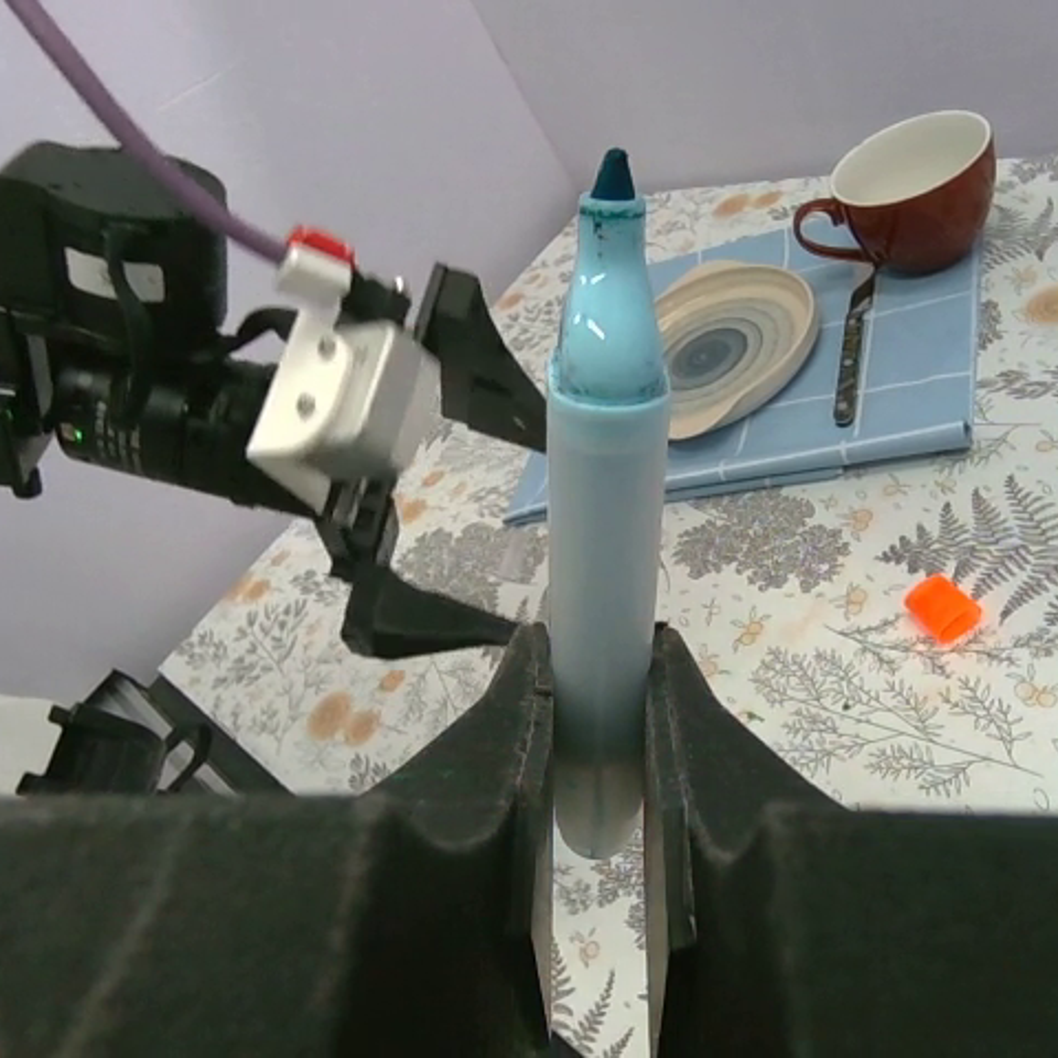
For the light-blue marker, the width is 1.4 cm.
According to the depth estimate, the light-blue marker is 9.5 cm from the camera.
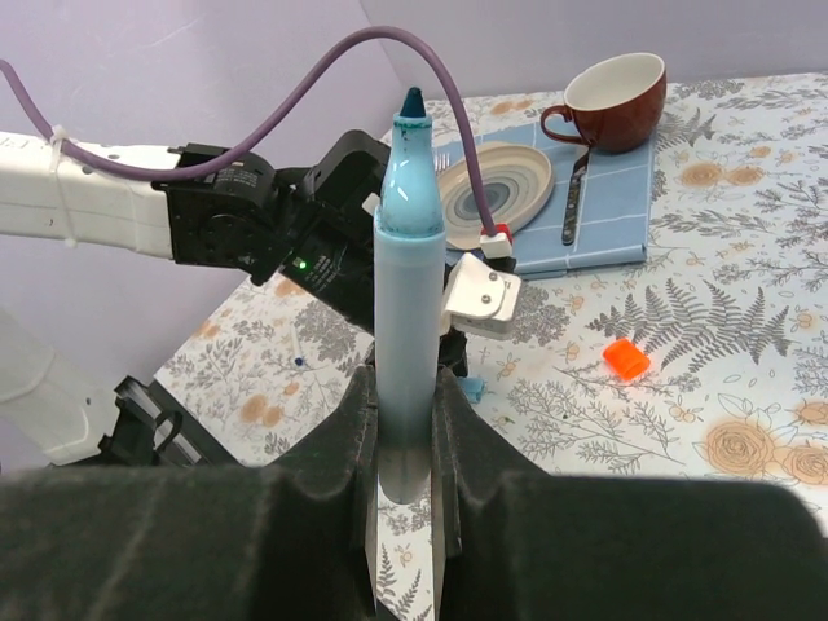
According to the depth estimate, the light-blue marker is 9.5 cm from the camera.
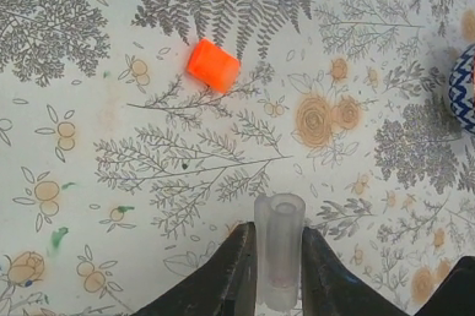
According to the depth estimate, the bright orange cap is 32.3 cm from the camera.
